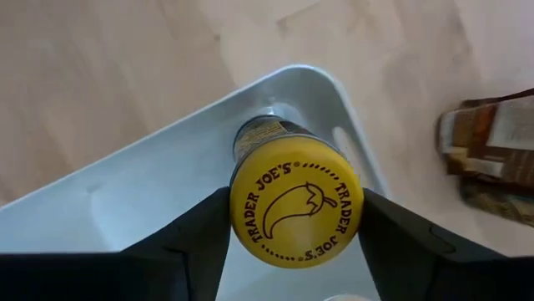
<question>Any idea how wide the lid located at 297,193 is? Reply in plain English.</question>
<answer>Looks like 4.5 cm.</answer>
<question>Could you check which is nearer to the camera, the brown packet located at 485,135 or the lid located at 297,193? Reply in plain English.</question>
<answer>The lid.</answer>
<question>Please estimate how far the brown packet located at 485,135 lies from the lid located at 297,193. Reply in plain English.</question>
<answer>Roughly 16.7 cm in a straight line.</answer>
